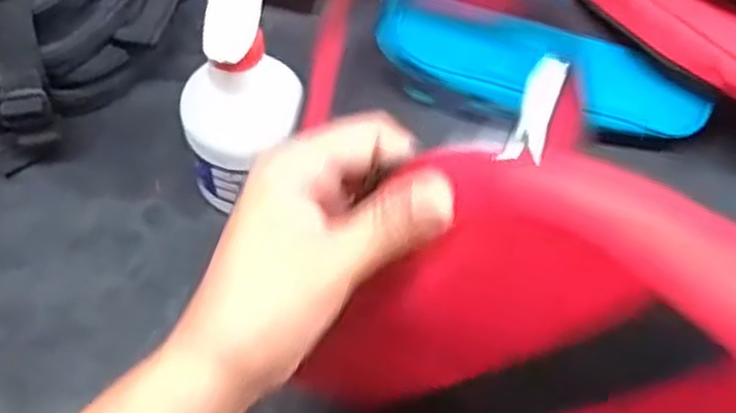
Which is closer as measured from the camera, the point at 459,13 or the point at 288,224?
the point at 288,224

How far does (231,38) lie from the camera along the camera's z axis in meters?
0.429

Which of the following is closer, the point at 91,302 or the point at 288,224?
the point at 288,224

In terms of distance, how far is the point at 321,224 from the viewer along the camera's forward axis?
28.2 centimetres

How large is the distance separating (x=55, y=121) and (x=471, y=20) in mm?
303

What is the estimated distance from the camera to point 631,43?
0.547 m

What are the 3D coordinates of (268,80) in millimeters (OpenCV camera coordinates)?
(-61, -78, 486)

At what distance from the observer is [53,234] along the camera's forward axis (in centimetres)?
54.3

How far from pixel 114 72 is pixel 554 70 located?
315 mm

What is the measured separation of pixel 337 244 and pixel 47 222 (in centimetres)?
33.9

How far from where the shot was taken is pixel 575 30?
1.813 ft

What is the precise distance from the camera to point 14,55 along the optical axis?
52.3 cm

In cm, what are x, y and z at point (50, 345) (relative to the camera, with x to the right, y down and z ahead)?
(-19.9, 8.7, 51.2)

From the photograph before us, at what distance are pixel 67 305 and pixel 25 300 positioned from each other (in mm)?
26

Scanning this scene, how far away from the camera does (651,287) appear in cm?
23.8

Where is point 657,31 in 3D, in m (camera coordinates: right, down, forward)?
(0.203, -0.123, 0.546)

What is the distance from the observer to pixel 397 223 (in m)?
0.268

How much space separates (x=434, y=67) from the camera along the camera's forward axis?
0.575 meters

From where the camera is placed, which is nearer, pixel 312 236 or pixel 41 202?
pixel 312 236

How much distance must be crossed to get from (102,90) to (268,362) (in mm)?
366

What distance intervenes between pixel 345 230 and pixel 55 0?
1.164ft
